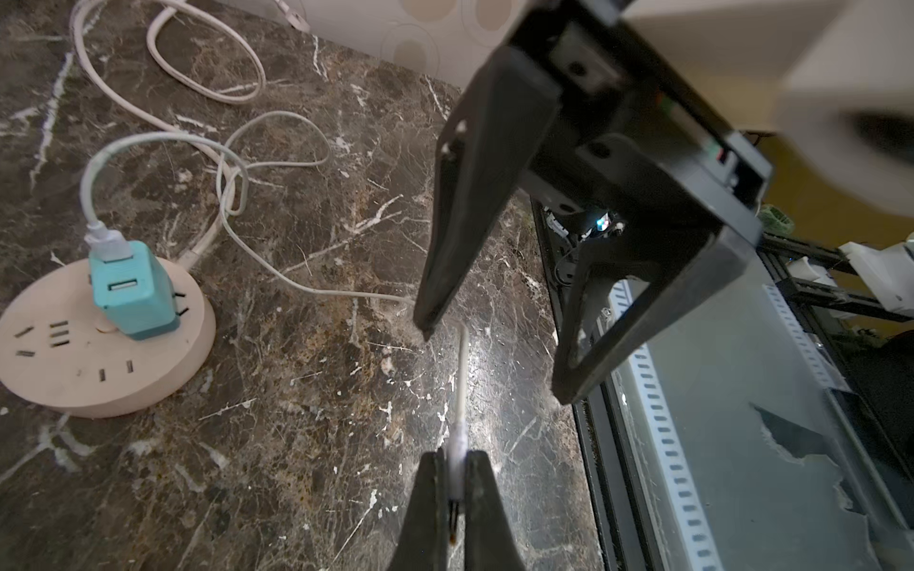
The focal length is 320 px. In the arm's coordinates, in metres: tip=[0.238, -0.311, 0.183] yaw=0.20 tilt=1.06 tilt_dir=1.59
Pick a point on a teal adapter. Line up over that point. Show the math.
Teal adapter: pixel (131, 282)
Where the gripper would land: (381, 486)
Gap right in the picture ≈ -0.161 m
Gap up in the picture ≈ 0.090 m
Picture right, in the arm's axes = (cos(yaw), sin(yaw)) = (cos(0.20), sin(0.20)) = (0.980, 0.199)
Picture up, in the arm's axes = (-sin(yaw), cos(yaw)) = (-0.199, 0.980)
Move = gap right × picture right + gap up × picture up = -0.161 × (0.980, 0.199) + 0.090 × (-0.199, 0.980) = (-0.176, 0.056) m
Target = tip + move = (0.238, -0.311) + (-0.176, 0.056) = (0.062, -0.255) m
Distance to move = √((-0.176)² + 0.056²) = 0.185 m
Lined up before the move (within 0.02 m)? 0.185 ≥ 0.02, so no
